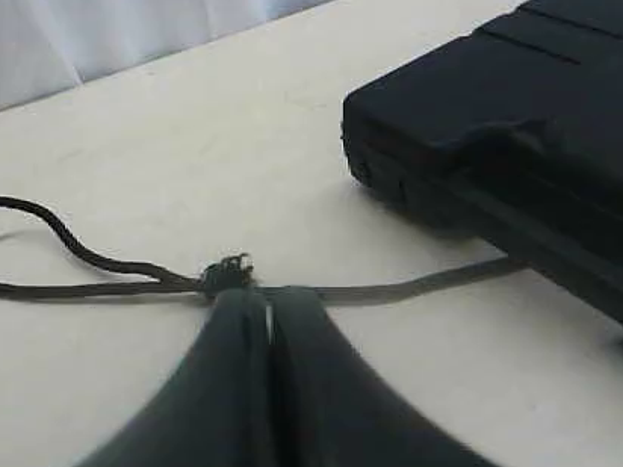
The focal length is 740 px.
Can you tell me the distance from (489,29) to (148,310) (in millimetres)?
262

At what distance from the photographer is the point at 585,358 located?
1.118ft

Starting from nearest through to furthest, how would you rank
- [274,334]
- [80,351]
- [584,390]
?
[274,334] < [584,390] < [80,351]

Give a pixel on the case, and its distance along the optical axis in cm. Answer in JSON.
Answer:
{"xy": [598, 123], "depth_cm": 37.1}

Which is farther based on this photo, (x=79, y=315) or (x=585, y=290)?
(x=79, y=315)

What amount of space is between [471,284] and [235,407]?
31.6 centimetres

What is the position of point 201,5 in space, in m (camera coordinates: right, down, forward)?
(-0.098, -0.205, 0.652)

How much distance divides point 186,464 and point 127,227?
0.415 metres

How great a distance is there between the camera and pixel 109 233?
18.37 inches

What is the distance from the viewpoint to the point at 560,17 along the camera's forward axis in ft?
1.489

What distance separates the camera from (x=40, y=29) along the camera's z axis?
60.0cm

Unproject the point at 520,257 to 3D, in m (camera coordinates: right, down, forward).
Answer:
(0.095, 0.010, 0.348)

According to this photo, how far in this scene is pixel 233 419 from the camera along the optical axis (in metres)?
0.078

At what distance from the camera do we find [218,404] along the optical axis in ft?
0.267

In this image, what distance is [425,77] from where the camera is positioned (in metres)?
0.425

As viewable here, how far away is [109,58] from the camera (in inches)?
25.27

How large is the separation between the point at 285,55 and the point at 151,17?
0.124m
